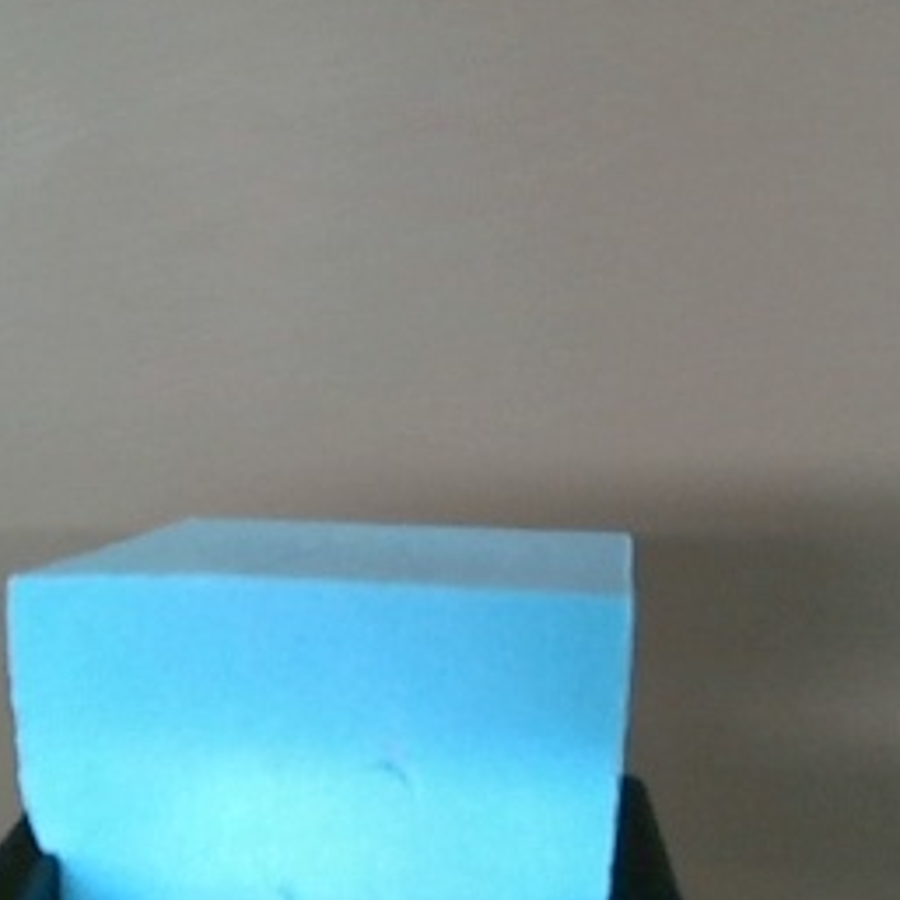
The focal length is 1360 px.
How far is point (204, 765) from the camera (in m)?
0.13
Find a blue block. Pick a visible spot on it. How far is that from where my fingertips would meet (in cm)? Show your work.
Where the fingertips would meet: at (353, 842), depth ≈ 16.4 cm
Blue block: at (320, 747), depth ≈ 12.8 cm
Ahead = object depth − fingertip depth = 12.8 − 16.4 = -3.6 cm
Right of the fingertips ≈ -0.1 cm
Down from the fingertips ≈ -2.2 cm
Total distance = √(ahead² + right² + down²) = √((-3.6)² + (-0.1)² + (-2.2)²) = 4.2 cm
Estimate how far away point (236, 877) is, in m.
0.13
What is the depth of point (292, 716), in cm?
12.8
